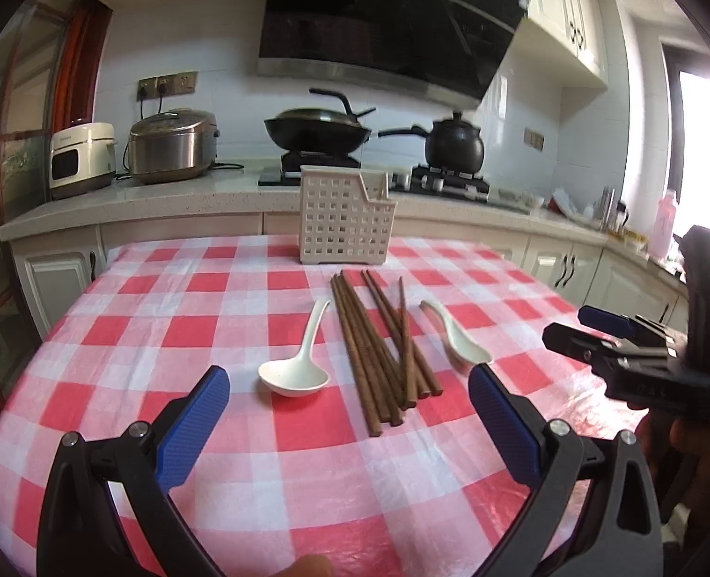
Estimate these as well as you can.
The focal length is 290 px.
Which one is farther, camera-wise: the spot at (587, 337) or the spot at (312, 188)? the spot at (312, 188)
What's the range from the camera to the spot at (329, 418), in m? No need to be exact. 0.20 metres
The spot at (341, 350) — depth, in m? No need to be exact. 0.27 metres
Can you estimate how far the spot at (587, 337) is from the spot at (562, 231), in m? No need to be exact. 0.86 metres
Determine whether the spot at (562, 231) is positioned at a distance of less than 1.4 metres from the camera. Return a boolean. true
